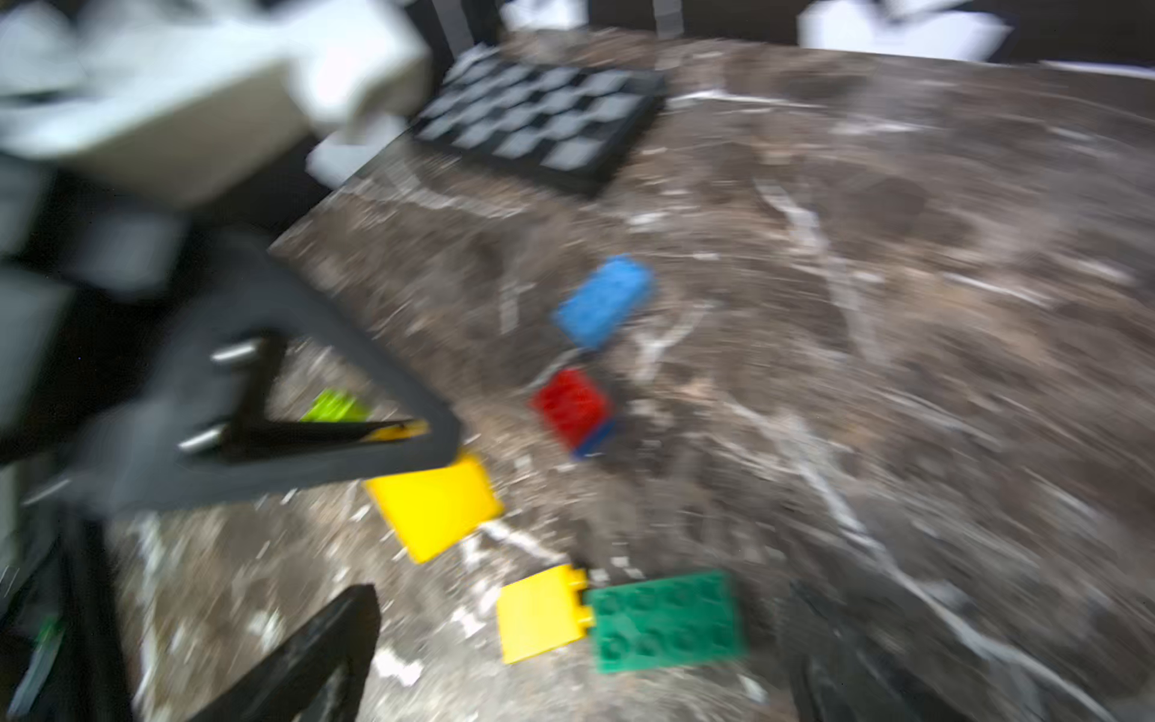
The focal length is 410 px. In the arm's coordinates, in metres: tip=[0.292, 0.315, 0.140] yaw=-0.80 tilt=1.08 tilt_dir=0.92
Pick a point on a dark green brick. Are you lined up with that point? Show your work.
Dark green brick: pixel (668, 623)
Going straight down, the gripper lands at: (635, 634)
Error right in the image ≈ 0.015 m
Error up in the image ≈ 0.004 m
Image right, in the arm's axes = (cos(yaw), sin(yaw)) = (cos(-0.80), sin(-0.80)) = (0.697, -0.717)
Image up, in the arm's axes = (-sin(yaw), cos(yaw)) = (0.717, 0.697)
Move = error right × image right + error up × image up = 0.015 × (0.697, -0.717) + 0.004 × (0.717, 0.697) = (0.013, -0.008) m
Target = tip + move = (0.292, 0.315) + (0.013, -0.008) = (0.305, 0.307) m
Length of the move = √(0.013² + (-0.008)²) = 0.015 m
Lined up (within 0.02 m)? 0.015 < 0.02, so yes
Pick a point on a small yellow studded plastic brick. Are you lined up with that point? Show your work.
Small yellow studded plastic brick: pixel (543, 618)
Going straight down, the gripper lands at: (635, 634)
Error right in the image ≈ -0.045 m
Error up in the image ≈ 0.006 m
Image right, in the arm's axes = (cos(yaw), sin(yaw)) = (cos(-0.80), sin(-0.80)) = (0.697, -0.717)
Image up, in the arm's axes = (-sin(yaw), cos(yaw)) = (0.717, 0.697)
Move = error right × image right + error up × image up = -0.045 × (0.697, -0.717) + 0.006 × (0.717, 0.697) = (-0.027, 0.036) m
Target = tip + move = (0.292, 0.315) + (-0.027, 0.036) = (0.265, 0.351) m
Length of the move = √((-0.027)² + 0.036²) = 0.045 m
Lined up (within 0.02 m)? 0.045 ≥ 0.02, so no
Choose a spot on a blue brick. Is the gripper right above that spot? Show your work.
Blue brick: pixel (615, 289)
Going straight down, the gripper lands at: (635, 634)
Error right in the image ≈ 0.002 m
Error up in the image ≈ 0.189 m
Image right, in the arm's axes = (cos(yaw), sin(yaw)) = (cos(-0.80), sin(-0.80)) = (0.697, -0.717)
Image up, in the arm's axes = (-sin(yaw), cos(yaw)) = (0.717, 0.697)
Move = error right × image right + error up × image up = 0.002 × (0.697, -0.717) + 0.189 × (0.717, 0.697) = (0.137, 0.130) m
Target = tip + move = (0.292, 0.315) + (0.137, 0.130) = (0.429, 0.445) m
Length of the move = √(0.137² + 0.130²) = 0.189 m
Lined up (within 0.02 m)? 0.189 ≥ 0.02, so no
